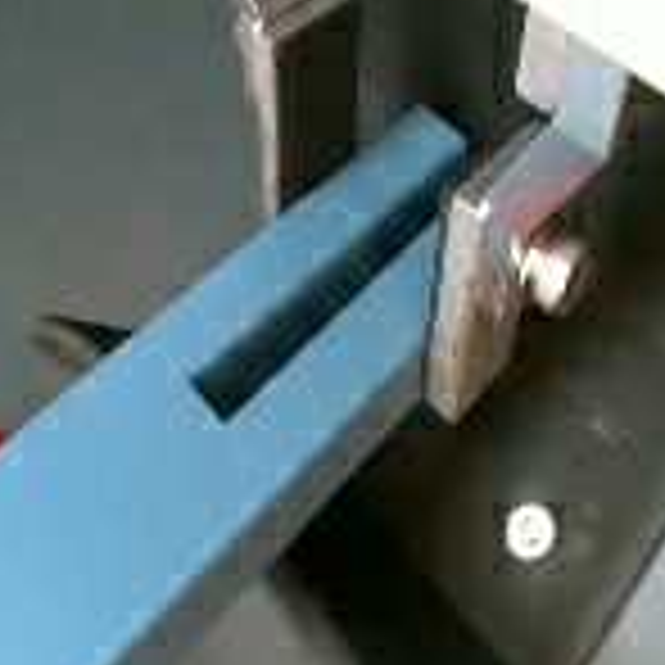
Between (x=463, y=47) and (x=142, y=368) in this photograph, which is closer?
(x=142, y=368)

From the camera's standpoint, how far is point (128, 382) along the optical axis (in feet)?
0.45

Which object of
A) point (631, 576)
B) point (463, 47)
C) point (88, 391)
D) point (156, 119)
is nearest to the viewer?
point (88, 391)

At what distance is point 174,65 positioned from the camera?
0.25 metres

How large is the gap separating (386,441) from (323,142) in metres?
0.06

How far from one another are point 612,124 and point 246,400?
0.263 ft

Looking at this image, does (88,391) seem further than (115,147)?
No

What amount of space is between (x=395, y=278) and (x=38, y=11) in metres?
0.22

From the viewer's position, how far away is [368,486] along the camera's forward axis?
0.19 meters

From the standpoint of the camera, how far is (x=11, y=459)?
0.13 meters

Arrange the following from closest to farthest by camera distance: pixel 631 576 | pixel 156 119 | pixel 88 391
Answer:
1. pixel 88 391
2. pixel 631 576
3. pixel 156 119

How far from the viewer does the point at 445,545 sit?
0.584 ft

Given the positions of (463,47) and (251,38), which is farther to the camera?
(463,47)

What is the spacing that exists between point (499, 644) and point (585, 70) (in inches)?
4.08

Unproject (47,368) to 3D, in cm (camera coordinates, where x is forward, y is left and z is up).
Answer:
(27.9, 11.2, -1.1)

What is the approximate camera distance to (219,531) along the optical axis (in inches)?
4.77

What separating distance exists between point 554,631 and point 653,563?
0.03 metres

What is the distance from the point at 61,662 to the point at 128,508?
2.3cm

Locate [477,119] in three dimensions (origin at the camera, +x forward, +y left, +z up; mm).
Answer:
(174, -35, 38)

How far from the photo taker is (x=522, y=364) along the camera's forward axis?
0.566 feet

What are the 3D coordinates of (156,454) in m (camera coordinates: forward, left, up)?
(0.128, 0.032, -0.017)

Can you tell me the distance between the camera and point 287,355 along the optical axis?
0.15 metres

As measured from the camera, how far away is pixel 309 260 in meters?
0.15
